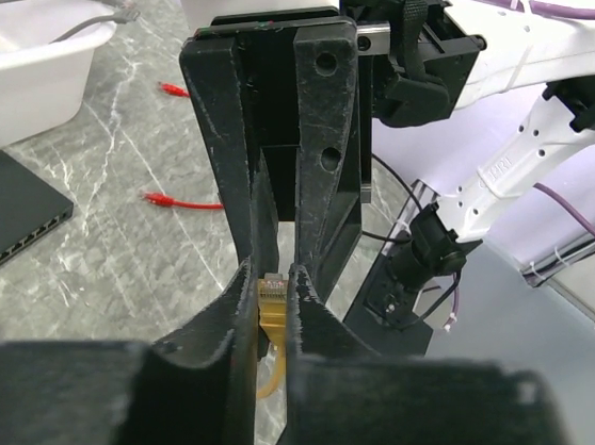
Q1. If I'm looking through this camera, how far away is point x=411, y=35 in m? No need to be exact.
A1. 0.24

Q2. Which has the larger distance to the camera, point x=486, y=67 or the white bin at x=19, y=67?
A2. white bin at x=19, y=67

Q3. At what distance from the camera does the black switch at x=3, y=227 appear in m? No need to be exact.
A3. 0.40

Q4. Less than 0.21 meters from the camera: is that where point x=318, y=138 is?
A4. yep

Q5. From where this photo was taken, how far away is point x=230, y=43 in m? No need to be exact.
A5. 0.14

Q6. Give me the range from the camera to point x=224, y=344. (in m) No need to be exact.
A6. 0.08

